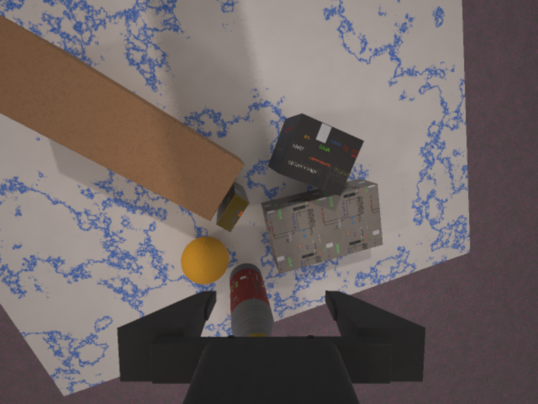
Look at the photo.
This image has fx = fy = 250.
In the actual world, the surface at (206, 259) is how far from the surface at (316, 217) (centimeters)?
14
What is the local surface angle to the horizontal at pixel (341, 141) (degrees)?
0
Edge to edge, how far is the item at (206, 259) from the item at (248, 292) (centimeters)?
2
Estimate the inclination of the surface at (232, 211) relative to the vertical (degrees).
89
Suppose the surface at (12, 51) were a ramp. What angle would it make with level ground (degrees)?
0
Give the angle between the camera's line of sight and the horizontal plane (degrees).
73
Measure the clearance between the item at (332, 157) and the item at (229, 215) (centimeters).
4
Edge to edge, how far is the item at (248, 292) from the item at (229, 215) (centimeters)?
8
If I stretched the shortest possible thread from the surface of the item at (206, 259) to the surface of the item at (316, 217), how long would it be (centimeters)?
6
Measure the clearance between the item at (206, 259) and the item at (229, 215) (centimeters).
3
